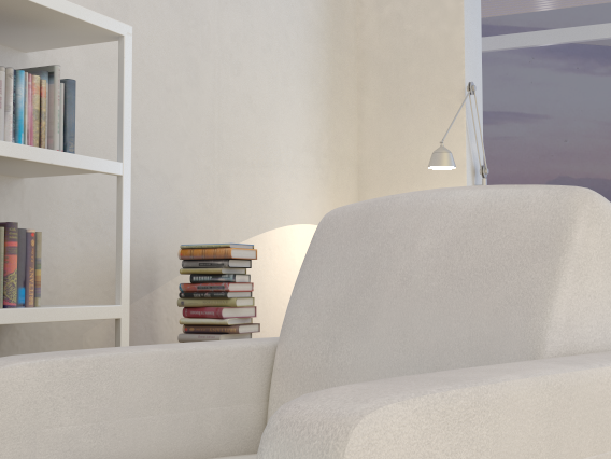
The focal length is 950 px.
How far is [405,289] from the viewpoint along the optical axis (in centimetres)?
163

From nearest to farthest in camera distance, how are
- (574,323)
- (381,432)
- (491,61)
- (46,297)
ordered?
1. (381,432)
2. (574,323)
3. (46,297)
4. (491,61)

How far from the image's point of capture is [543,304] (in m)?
1.43

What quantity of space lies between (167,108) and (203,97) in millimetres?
294

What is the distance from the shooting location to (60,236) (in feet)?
11.8

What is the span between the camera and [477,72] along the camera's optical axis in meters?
5.86

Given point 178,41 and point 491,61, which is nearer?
point 178,41

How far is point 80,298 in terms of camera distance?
368 cm

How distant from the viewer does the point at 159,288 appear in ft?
13.5

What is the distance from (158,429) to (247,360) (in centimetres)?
22

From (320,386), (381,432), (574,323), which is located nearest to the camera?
(381,432)

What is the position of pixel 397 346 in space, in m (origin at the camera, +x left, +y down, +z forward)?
(-0.15, 0.20, 1.59)

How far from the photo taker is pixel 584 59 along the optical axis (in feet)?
42.3

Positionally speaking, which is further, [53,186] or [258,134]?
[258,134]

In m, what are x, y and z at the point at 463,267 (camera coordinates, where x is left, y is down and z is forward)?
(-0.26, 0.06, 1.56)

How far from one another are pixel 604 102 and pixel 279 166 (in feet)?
29.7

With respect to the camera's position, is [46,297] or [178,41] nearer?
[46,297]

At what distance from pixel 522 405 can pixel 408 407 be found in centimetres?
20

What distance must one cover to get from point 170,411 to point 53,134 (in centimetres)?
155

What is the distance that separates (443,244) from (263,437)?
0.72 meters

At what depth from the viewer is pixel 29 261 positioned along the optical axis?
2.90 meters

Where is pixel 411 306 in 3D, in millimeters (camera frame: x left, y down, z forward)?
(-179, 130, 1605)

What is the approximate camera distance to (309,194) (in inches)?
211
